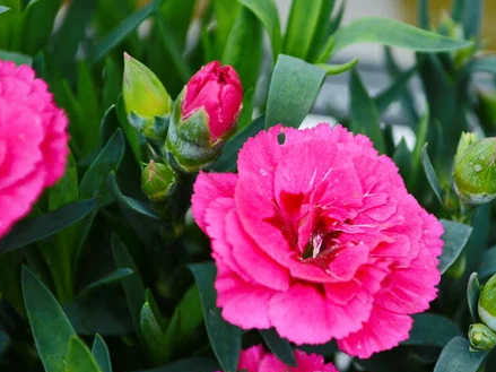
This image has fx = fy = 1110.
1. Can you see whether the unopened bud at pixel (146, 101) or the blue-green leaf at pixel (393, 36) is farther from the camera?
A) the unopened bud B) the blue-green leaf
B
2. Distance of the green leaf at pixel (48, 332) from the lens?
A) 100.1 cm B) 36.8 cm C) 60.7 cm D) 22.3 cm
D
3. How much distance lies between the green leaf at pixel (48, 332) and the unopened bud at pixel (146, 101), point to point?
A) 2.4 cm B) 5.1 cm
B
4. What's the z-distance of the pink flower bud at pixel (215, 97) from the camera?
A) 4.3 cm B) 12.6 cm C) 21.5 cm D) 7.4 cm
C
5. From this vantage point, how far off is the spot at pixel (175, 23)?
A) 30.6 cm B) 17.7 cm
A
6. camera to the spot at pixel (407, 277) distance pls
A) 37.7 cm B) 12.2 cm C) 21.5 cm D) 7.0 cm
C
